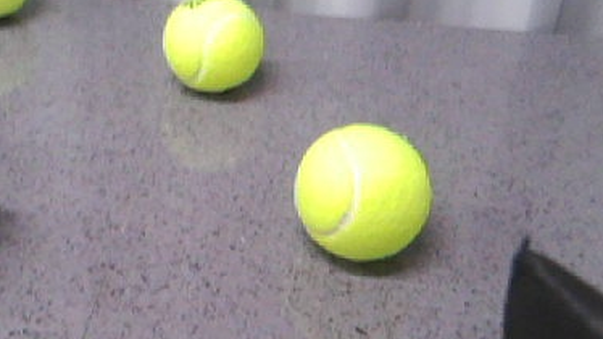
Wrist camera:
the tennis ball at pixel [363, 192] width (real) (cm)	6.5
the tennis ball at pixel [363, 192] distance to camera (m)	0.367
